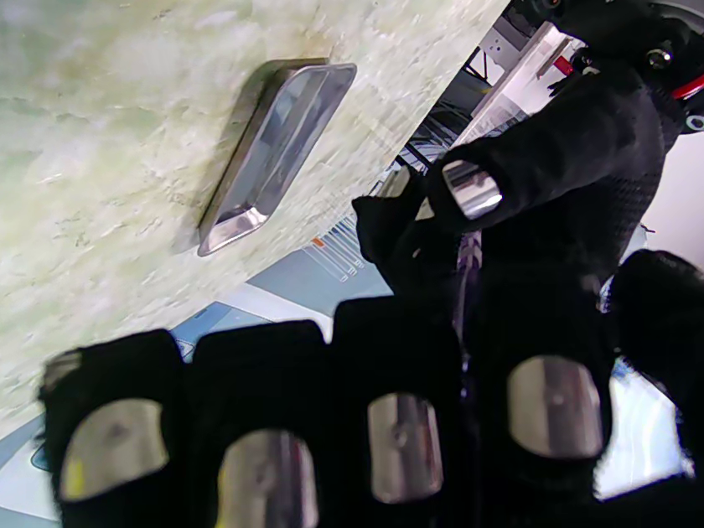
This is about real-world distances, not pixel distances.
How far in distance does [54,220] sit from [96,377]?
273 millimetres

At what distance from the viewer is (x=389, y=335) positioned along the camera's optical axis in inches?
2.78

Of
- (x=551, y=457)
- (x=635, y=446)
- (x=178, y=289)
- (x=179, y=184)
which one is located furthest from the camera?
(x=635, y=446)

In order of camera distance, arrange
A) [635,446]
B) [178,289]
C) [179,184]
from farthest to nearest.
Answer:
[635,446] → [178,289] → [179,184]

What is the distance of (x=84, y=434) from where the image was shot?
66mm

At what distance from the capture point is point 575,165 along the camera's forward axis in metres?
0.125

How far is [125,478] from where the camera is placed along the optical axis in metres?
0.064

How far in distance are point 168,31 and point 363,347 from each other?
25.1cm

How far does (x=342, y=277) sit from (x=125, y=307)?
51.8 centimetres

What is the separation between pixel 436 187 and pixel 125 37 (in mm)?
199

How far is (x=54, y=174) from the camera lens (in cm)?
27.1

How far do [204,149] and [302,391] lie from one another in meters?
0.342

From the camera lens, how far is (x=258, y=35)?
1.039 feet

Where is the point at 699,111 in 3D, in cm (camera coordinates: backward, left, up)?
(-18.1, -14.8, 6.6)

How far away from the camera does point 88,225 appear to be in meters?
0.331

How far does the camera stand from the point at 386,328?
0.071m

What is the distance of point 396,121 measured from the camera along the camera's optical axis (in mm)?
784

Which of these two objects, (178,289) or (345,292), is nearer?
(178,289)

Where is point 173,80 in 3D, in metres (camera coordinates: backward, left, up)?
(-0.287, 0.106, 0.110)

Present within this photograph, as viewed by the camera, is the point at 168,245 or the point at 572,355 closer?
the point at 572,355

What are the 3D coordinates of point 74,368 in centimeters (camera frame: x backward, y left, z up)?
(-7.3, 4.1, -1.6)

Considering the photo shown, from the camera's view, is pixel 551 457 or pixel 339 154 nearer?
pixel 551 457

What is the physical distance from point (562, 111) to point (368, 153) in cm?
67.3
